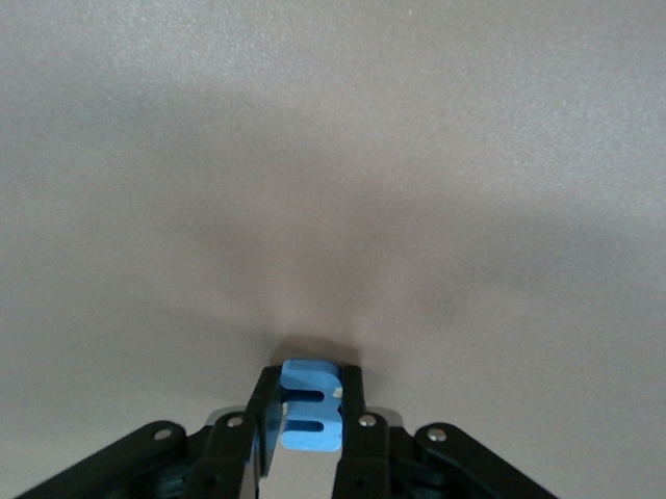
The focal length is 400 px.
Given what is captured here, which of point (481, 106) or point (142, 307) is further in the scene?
point (142, 307)

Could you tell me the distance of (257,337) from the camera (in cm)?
15.5

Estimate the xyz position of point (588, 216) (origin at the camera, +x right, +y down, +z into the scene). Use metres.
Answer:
(0.085, -0.012, 0.134)

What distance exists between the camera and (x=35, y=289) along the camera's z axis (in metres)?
0.156

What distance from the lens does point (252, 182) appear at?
0.455 feet

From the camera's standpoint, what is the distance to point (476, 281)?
0.143 m

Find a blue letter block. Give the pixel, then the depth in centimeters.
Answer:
(309,409), 15.1 centimeters

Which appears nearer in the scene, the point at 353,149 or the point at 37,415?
the point at 353,149

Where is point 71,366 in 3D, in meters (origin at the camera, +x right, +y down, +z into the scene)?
(-0.109, 0.046, 0.165)

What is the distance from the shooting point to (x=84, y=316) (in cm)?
15.8

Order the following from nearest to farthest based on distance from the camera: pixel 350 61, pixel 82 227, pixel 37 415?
pixel 350 61
pixel 82 227
pixel 37 415

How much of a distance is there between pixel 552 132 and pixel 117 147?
145mm

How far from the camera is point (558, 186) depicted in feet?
0.434

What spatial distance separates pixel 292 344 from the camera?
0.508 feet

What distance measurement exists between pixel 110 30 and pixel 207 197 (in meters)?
0.060

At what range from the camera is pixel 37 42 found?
5.15 inches

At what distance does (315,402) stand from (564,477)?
0.108 meters

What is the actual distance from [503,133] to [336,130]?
54 mm
